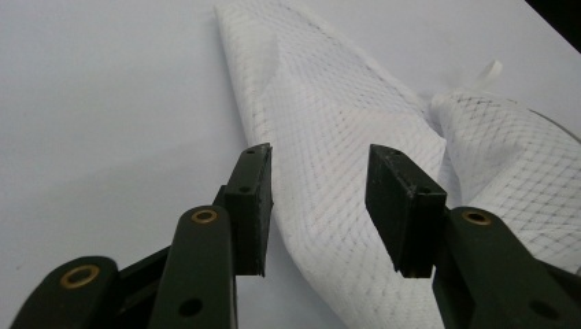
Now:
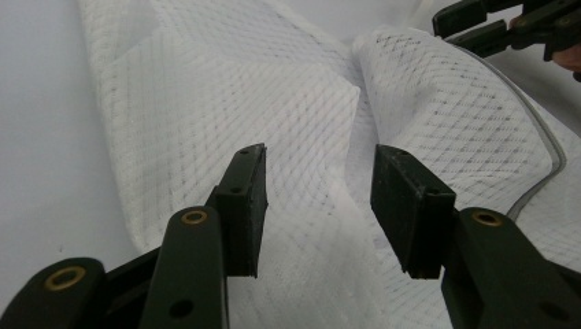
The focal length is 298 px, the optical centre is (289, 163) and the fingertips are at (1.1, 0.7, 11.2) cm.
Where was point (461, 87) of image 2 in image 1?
[545, 148]
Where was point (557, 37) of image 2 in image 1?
out of view
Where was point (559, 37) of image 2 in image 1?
out of view
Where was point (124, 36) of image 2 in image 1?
[265, 74]
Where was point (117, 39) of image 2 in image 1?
[261, 76]
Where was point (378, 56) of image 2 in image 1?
[461, 114]
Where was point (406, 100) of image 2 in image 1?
[491, 155]
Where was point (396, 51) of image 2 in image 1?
[478, 111]
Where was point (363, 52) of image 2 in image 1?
[444, 108]
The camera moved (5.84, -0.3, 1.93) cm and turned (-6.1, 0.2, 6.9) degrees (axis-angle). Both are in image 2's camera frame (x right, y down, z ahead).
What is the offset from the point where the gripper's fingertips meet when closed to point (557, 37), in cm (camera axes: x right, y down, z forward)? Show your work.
Match in image 1: out of view, so can't triangulate
Depth by eye ≈ 21.3 cm
Right of the camera ≈ 19.3 cm
Down from the camera ≈ -9.1 cm
Offset = (right, down, depth) - fingertips = (19.3, -9.1, 21.3) - (1.1, 0.7, 11.2) = (18.2, -9.8, 10.1) cm
Would closing now pinch that exact spot? no
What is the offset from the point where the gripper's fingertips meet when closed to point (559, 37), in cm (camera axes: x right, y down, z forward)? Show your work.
Match in image 1: out of view, so can't triangulate
Depth by eye ≈ 21.1 cm
Right of the camera ≈ 19.4 cm
Down from the camera ≈ -9.0 cm
Offset = (right, down, depth) - fingertips = (19.4, -9.0, 21.1) - (1.1, 0.7, 11.2) = (18.3, -9.7, 9.9) cm
Would closing now pinch that exact spot? no
